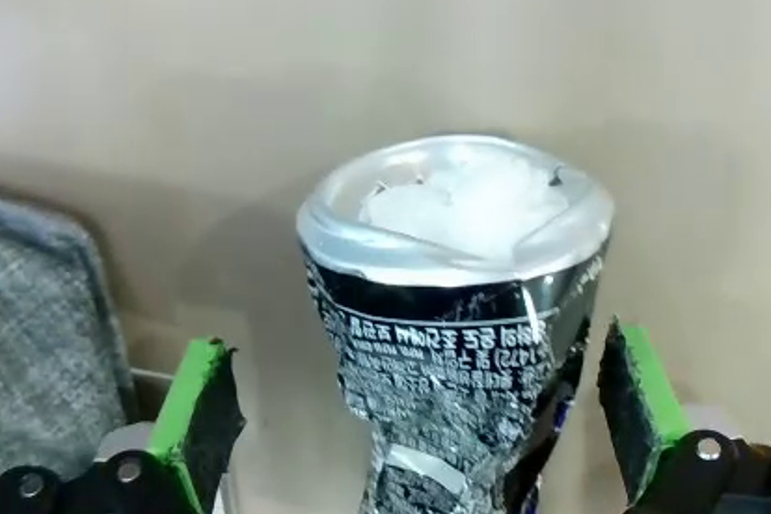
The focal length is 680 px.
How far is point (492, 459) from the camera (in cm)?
12.2
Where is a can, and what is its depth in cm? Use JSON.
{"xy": [460, 347], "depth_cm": 11.0}
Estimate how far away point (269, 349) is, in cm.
18.0
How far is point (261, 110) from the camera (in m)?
0.155
